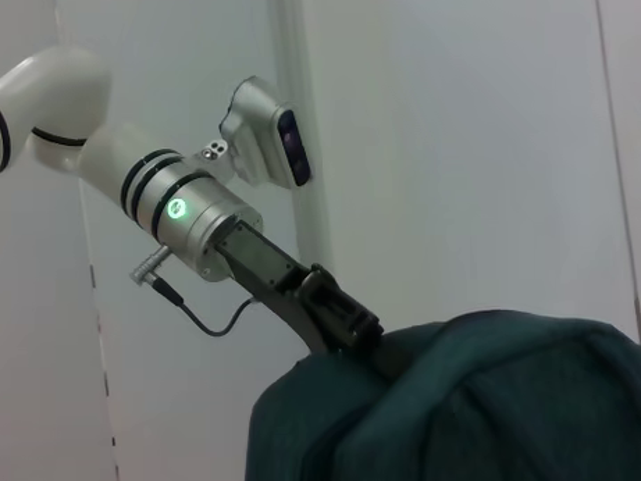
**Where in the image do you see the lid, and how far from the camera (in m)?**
No lid in this image

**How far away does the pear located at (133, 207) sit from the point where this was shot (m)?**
Not in view

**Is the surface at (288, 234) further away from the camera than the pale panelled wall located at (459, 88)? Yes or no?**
Yes

